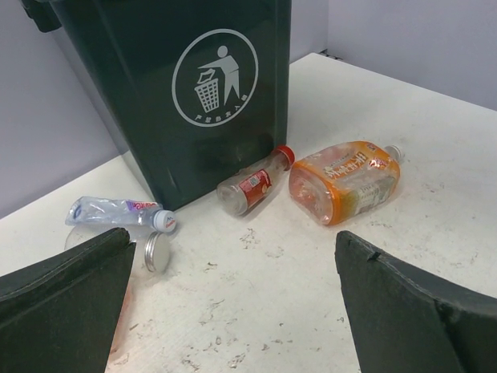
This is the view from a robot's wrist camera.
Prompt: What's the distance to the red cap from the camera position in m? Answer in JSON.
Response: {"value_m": 0.579}

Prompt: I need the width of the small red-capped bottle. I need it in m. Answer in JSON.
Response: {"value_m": 0.051}

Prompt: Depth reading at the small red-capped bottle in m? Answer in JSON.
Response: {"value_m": 0.504}

